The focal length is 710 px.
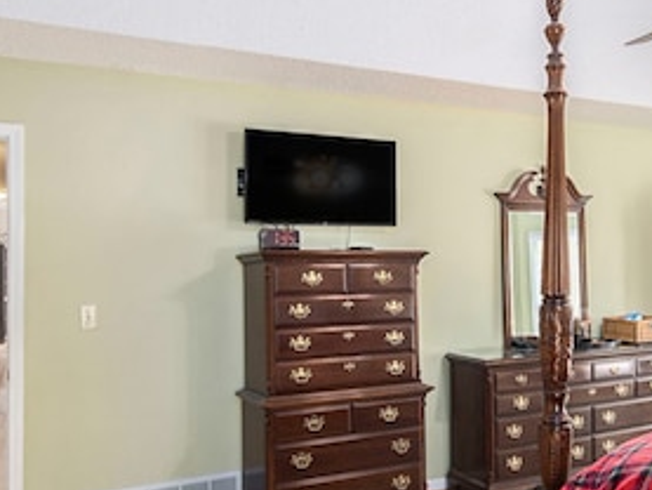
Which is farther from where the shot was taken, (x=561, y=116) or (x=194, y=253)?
(x=194, y=253)

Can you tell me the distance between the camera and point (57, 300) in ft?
11.8

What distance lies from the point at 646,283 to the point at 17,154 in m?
4.07

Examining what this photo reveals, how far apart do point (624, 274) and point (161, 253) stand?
3183 millimetres

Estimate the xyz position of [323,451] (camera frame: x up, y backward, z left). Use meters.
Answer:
(-1.01, -3.47, 0.00)

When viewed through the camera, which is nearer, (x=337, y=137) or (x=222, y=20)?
(x=222, y=20)

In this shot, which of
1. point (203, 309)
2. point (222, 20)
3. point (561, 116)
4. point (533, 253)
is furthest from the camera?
point (533, 253)

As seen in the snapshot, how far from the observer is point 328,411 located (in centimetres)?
348

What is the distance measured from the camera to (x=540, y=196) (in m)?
4.56

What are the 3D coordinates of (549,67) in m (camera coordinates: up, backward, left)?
(0.50, -1.96, -0.64)

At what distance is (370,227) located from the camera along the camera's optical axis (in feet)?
13.5

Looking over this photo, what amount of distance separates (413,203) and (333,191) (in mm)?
558

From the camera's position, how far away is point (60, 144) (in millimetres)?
3609

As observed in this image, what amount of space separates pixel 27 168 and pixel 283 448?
1777 mm

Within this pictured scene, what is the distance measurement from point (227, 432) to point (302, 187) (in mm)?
1373

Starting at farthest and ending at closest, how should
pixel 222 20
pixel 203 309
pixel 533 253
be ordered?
pixel 533 253
pixel 203 309
pixel 222 20

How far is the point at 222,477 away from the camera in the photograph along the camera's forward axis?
3803 millimetres

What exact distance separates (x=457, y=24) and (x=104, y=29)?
166cm

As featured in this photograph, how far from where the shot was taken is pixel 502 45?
12.2ft

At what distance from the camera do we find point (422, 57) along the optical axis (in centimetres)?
359

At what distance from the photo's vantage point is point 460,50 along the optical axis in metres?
3.65

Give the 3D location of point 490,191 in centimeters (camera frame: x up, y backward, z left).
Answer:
(34, -447, -107)
